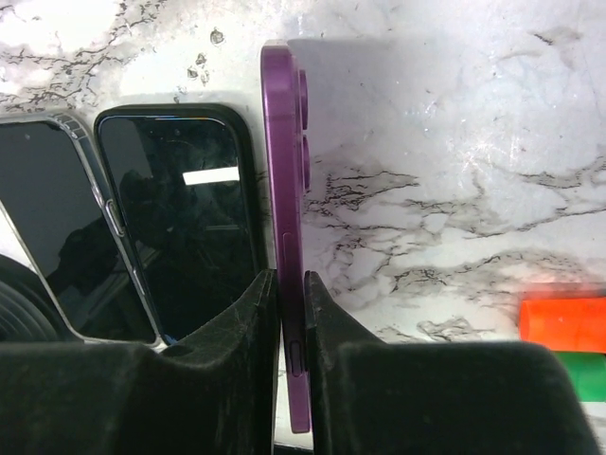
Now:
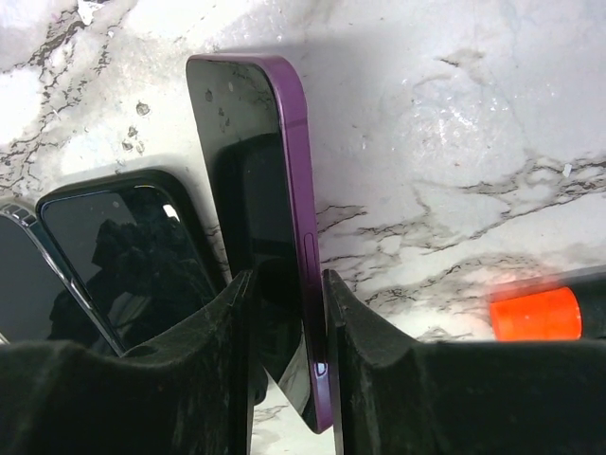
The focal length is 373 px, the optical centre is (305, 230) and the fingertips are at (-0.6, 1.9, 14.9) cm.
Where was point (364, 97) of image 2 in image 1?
[445, 62]
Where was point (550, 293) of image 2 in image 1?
[588, 301]
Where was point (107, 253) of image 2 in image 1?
[152, 182]
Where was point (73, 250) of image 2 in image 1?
[119, 171]
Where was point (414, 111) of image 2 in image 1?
[493, 85]
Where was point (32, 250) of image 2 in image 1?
[76, 164]
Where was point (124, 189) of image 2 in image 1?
[190, 117]
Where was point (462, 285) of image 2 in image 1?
[497, 278]
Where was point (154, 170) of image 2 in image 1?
[216, 104]
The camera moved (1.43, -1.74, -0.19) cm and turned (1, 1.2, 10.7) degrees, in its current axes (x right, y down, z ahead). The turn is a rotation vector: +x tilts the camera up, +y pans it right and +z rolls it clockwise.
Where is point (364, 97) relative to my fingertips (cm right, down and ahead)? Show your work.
Match in image 1: (445, 62)
Lens distortion: small
Without the rotation = (445, 62) rotated by (-1, -1.2, -10.7) degrees = (403, 49)
Disparity in y = 49 - 97 = -48 px
Pixels from centre = 49 - 230 = -181 px
Depth = (focal length * move down - pixels from centre * move ahead) / disparity = (373 * (-1.74) - (-181) * (-0.19)) / (-48) = (-649.02 - 34.39) / (-48) = -683.41 / (-48) = 14.2 cm
Right of the camera = (x - centre x) * depth / focal length = (364 - 305) * 14.2 / 373 = 2.2 cm
Down from the camera = (y - centre y) * depth / focal length = (97 - 230) * 14.2 / 373 = -5.1 cm
From the fingertips = (right, down, depth) - fingertips = (2.2, -5.1, 14.2) - (-0.6, 1.9, 14.9) = (2.8, -7.0, -0.7) cm
Would closing now pinch that exact spot? no
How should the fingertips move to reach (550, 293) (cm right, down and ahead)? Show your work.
Match in image 1: (588, 301)
Lens distortion: small
Without the rotation = (588, 301) rotated by (-1, -1.2, -10.7) degrees = (585, 254)
Disparity in y = 254 - 293 = -39 px
Pixels from centre = 254 - 230 = 24 px
Depth = (focal length * move down - pixels from centre * move ahead) / disparity = (373 * (-1.74) - 24 * (-0.19)) / (-39) = (-649.02 - (-4.56)) / (-39) = -644.46 / (-39) = 16.5 cm
Right of the camera: about 11.0 cm
Down from the camera: about 2.8 cm
From the fingertips = (right, down, depth) - fingertips = (11.0, 2.8, 16.5) - (-0.6, 1.9, 14.9) = (11.6, 0.9, 1.6) cm
Would closing now pinch that exact spot? no
